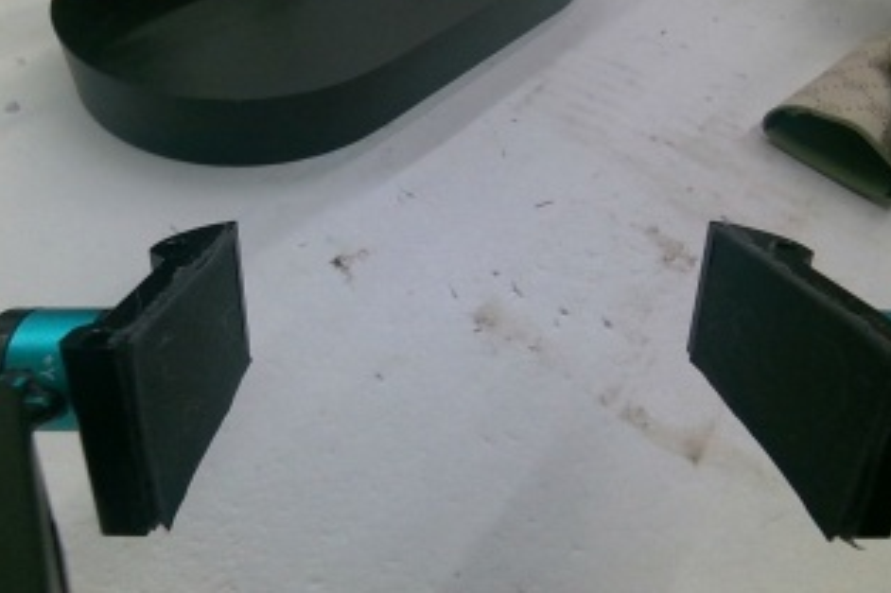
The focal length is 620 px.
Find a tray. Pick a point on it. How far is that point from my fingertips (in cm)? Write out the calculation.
Where the fingertips would meet: at (467, 293), depth: about 11.4 cm
Tray: at (262, 32), depth: about 29.4 cm
Forward = object depth - fingertip depth = 29.4 - 11.4 = 18.0 cm
Right of the fingertips: about -8.2 cm
Down from the fingertips: about -11.3 cm
Distance = sqrt(forward^2 + right^2 + down^2) = sqrt(18.0^2 + (-8.2)^2 + (-11.3)^2) = 22.8 cm
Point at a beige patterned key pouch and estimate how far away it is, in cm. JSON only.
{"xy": [883, 117], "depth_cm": 24.3}
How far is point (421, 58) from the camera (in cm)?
25.1
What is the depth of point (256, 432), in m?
0.16
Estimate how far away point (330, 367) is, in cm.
17.9
